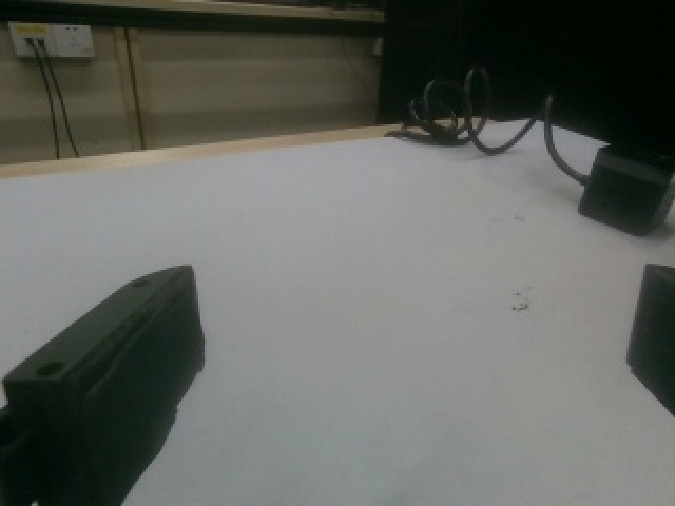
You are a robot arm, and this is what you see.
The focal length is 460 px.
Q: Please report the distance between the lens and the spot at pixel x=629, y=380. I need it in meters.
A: approximately 0.21 meters
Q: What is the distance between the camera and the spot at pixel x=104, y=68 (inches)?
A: approximately 51 inches
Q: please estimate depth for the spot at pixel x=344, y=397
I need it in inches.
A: approximately 8 inches
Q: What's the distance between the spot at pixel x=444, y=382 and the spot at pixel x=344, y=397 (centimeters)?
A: approximately 5 centimeters
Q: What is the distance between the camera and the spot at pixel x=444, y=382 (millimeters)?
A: approximately 208 millimeters
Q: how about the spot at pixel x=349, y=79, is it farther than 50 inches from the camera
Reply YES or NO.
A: YES
